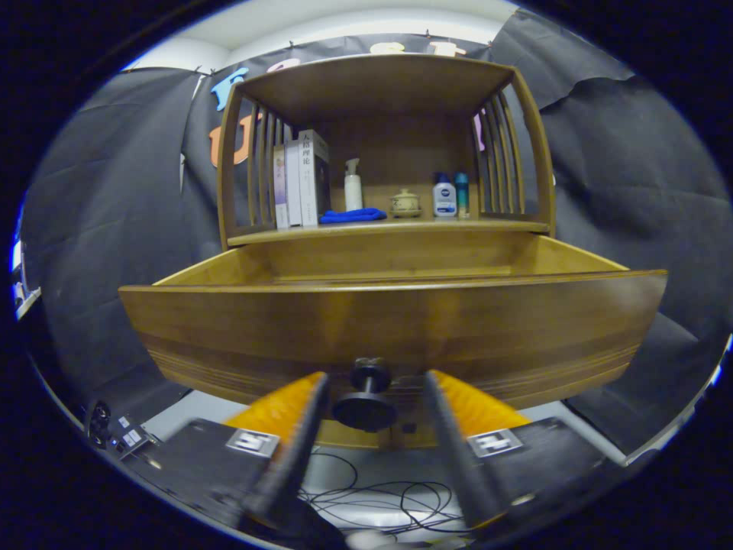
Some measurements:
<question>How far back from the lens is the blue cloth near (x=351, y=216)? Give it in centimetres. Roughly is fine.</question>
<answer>approximately 54 centimetres</answer>
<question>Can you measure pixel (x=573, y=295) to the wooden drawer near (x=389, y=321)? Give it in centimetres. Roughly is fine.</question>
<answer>approximately 13 centimetres</answer>
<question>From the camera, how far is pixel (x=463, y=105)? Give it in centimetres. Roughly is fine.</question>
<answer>approximately 45 centimetres</answer>
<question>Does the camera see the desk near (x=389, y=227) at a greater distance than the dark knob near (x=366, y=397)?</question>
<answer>yes</answer>
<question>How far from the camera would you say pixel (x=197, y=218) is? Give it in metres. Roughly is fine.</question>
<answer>approximately 0.98 metres</answer>
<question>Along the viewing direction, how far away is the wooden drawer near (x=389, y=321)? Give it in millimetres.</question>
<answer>approximately 136 millimetres</answer>
